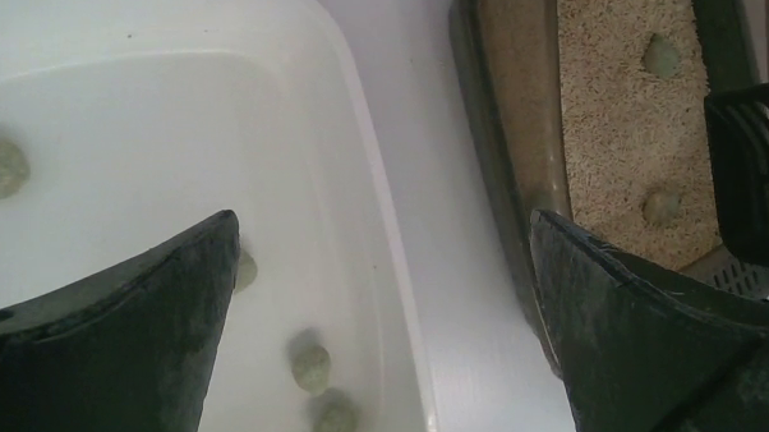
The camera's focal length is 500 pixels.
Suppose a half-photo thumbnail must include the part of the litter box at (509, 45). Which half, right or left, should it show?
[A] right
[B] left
A
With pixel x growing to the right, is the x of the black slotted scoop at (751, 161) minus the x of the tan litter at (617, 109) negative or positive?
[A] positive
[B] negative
A
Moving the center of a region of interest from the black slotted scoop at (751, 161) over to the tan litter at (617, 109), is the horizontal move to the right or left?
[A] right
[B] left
B
